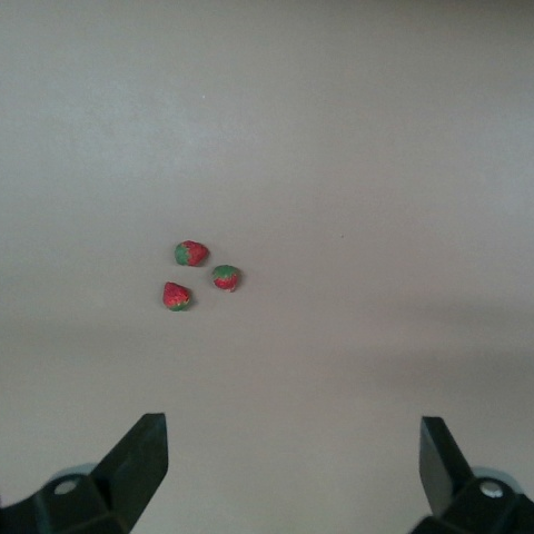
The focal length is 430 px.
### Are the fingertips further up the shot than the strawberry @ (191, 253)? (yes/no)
No.

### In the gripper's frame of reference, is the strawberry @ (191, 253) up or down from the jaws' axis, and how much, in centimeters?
3.6 cm up.

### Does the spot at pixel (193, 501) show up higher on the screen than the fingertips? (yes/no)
No.

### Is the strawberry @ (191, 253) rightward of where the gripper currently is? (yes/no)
No.

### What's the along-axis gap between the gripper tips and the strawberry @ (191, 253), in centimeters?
About 38.2 cm.

